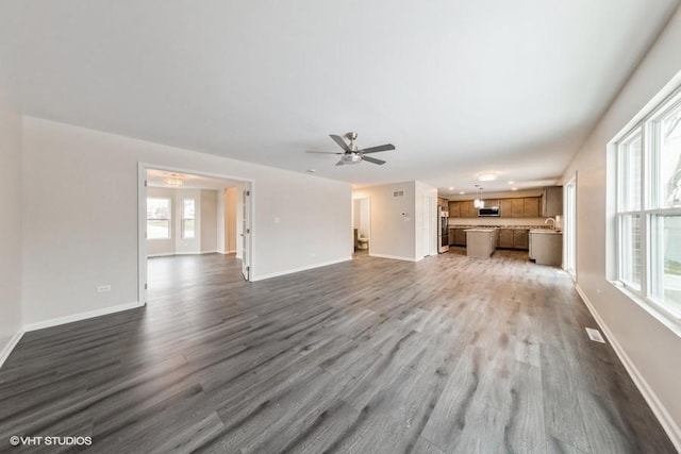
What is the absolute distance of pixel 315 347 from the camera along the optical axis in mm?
2354

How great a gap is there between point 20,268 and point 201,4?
3.57 m

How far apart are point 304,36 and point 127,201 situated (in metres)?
3.49

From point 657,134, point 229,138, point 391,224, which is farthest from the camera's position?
point 391,224

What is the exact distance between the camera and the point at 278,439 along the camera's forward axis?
136cm

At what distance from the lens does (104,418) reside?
59.2 inches

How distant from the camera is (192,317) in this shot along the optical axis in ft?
10.1

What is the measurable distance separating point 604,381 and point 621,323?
0.75 m

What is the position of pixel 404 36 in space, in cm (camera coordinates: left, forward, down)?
(-43, 155, -126)

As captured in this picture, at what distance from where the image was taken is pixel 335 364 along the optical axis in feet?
6.80

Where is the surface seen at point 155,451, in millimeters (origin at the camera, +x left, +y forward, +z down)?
(1015, 1282, 1234)

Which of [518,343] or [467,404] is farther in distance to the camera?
[518,343]

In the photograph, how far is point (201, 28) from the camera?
1.48m

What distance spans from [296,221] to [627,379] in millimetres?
5409

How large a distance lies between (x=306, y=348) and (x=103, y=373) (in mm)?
1687

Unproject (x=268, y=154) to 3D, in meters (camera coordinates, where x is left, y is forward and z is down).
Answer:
(1.30, 4.21, -1.31)

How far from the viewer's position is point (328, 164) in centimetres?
484

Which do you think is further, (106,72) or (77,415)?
(106,72)

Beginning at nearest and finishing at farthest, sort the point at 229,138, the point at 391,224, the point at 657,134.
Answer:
1. the point at 657,134
2. the point at 229,138
3. the point at 391,224

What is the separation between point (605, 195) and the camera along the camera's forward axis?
258 cm

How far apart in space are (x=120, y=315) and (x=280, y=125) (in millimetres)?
3316

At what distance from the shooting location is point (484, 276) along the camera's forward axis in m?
5.21

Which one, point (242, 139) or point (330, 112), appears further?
point (242, 139)
